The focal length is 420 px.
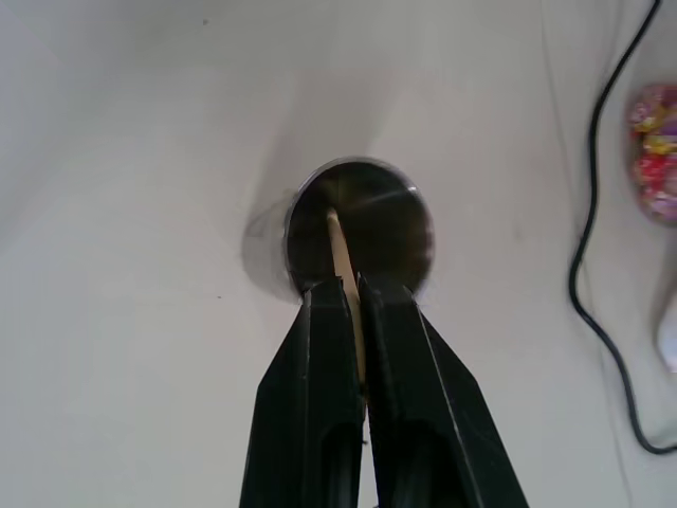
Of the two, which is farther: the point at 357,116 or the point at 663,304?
the point at 663,304

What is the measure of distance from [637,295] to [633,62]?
0.213m

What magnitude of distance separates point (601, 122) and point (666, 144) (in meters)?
0.052

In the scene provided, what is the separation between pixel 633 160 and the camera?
1.196 feet

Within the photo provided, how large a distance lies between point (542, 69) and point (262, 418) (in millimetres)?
370

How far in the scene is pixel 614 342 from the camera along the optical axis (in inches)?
14.04

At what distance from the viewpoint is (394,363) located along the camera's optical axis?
6.5 centimetres

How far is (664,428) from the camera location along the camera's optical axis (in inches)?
15.07

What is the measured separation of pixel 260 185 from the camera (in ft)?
0.745

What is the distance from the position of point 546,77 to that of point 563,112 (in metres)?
0.032

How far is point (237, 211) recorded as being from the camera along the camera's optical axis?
0.220m

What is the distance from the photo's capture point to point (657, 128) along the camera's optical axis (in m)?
0.345

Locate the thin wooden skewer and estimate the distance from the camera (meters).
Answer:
(341,255), 0.122 meters

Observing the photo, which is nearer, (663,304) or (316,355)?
(316,355)

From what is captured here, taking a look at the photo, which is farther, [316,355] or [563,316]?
[563,316]

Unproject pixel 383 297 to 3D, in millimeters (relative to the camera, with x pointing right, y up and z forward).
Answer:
(10, -8, 79)

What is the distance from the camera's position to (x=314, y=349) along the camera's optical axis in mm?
67

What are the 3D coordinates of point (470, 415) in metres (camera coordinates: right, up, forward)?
(0.020, -0.024, 0.061)
